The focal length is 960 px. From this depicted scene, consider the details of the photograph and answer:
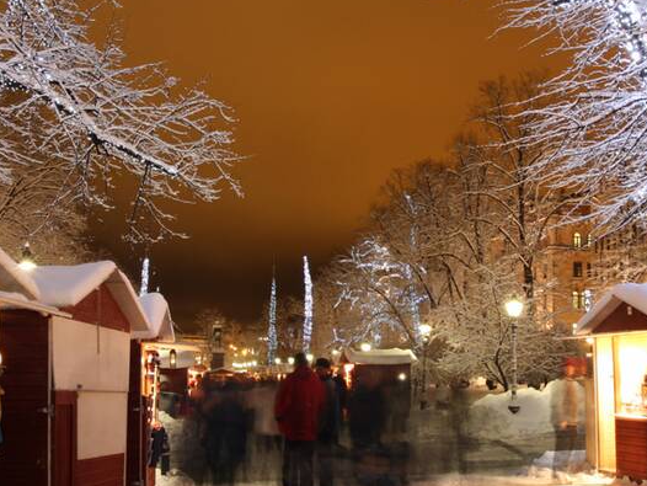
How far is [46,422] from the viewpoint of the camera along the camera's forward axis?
10.9 metres

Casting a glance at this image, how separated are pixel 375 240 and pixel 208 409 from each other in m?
14.7

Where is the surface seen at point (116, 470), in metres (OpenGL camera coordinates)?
(-2.82, -3.10, -13.19)

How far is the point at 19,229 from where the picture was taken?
114ft

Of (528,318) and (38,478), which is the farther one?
(528,318)

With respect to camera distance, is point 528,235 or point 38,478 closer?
point 38,478

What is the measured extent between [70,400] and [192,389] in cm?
3308

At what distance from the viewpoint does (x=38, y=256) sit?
36752 millimetres

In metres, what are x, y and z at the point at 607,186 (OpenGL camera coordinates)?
(6.51, 1.30, -21.97)

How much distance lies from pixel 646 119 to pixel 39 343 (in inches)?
555

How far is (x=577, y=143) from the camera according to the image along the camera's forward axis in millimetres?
20532

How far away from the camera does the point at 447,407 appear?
126ft

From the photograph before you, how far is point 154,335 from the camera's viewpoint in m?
15.4

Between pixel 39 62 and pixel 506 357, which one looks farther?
pixel 506 357

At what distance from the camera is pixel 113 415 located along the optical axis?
1327cm

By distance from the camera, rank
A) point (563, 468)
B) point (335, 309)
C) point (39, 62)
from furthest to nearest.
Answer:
point (335, 309) → point (563, 468) → point (39, 62)

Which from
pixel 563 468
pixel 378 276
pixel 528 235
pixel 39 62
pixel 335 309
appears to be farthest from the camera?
pixel 335 309

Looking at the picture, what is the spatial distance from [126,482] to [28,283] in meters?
5.65

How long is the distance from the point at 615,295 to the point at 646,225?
7.48 m

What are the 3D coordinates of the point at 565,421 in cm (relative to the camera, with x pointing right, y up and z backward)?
(691, -510, -2730)

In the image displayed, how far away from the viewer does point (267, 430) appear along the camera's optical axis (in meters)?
29.7

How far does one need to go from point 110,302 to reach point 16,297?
3647 mm

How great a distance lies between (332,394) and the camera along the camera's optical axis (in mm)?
17227
